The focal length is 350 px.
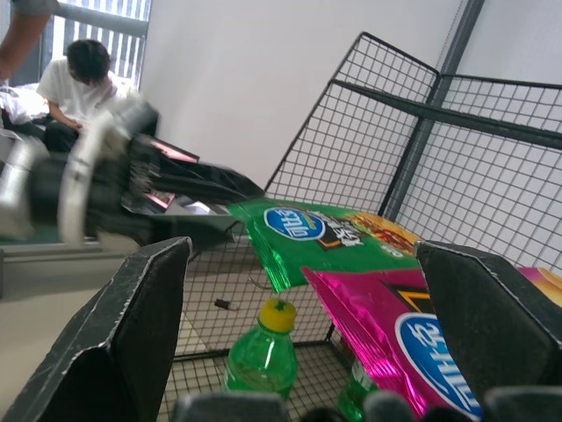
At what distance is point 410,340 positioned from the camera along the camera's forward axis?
13.6cm

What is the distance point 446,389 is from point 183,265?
0.099m

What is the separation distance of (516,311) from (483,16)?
0.937 meters

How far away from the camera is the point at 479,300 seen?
0.073 m

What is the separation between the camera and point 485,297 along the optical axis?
7.1 centimetres

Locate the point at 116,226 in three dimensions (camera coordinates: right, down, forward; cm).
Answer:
(-9.2, 0.9, 19.7)

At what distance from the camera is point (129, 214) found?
201 mm

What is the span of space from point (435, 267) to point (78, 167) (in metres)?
0.194

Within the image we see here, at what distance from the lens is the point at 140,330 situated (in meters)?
0.065

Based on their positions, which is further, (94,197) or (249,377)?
(249,377)

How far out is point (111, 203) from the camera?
7.83 inches

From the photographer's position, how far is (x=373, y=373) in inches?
5.04

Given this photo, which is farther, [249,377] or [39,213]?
[249,377]

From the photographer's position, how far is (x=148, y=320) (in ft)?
0.225

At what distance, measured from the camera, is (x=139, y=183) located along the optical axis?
8.36 inches

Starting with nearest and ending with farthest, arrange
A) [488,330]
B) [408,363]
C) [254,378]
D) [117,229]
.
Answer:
[488,330] → [408,363] → [117,229] → [254,378]

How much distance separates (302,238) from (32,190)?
0.167 metres

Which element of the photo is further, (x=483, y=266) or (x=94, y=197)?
(x=94, y=197)

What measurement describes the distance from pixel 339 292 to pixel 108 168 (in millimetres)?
153

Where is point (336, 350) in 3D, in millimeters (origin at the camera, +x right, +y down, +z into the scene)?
(83, 192, 478)

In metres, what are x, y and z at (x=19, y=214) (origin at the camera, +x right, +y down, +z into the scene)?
(-0.152, 0.002, 0.202)

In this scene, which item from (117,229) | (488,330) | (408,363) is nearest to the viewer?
(488,330)

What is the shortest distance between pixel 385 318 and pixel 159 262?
0.105m
